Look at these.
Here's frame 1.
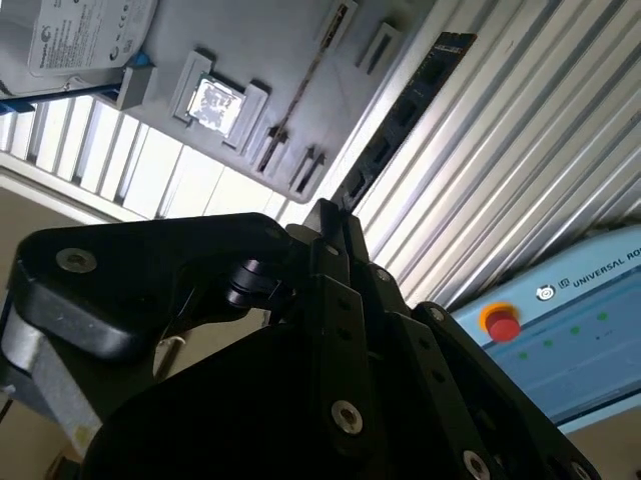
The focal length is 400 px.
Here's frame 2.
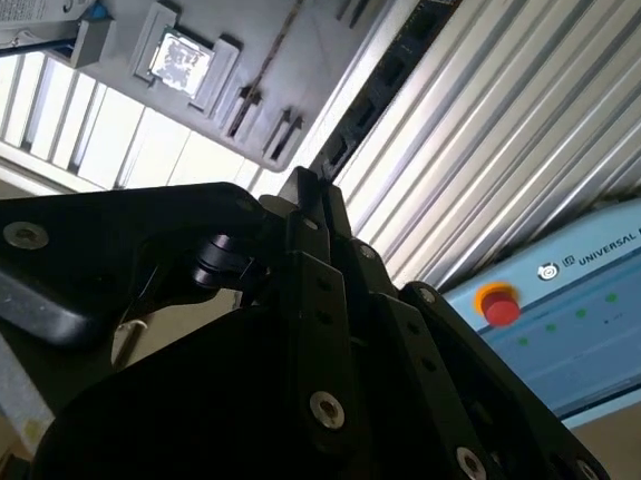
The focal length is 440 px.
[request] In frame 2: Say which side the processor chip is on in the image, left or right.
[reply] Left
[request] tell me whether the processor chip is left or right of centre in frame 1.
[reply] Left
